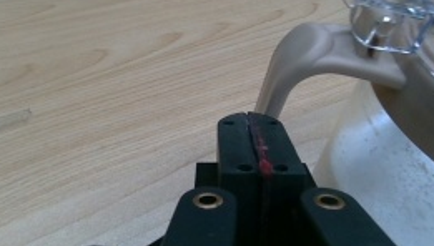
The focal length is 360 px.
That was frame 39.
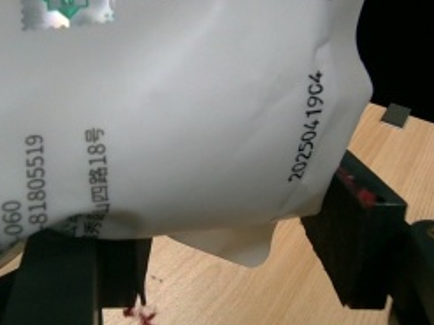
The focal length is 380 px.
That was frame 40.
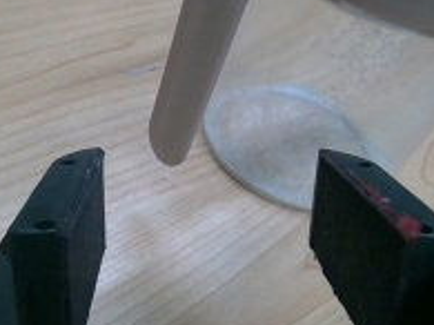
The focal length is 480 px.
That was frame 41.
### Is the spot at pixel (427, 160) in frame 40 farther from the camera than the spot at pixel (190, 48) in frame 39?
yes

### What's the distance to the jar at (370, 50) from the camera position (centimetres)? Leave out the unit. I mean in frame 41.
13

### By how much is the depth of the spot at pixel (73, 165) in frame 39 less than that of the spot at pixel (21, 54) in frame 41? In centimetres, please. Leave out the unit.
4

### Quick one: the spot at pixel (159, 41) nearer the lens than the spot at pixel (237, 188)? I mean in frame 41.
no

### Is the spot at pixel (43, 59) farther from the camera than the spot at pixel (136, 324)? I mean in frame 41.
yes

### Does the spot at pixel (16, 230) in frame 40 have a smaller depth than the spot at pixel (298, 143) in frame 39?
yes

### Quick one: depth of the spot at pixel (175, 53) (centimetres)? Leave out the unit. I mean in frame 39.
22

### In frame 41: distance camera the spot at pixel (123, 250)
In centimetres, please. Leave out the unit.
15

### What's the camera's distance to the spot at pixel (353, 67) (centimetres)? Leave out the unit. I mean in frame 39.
10

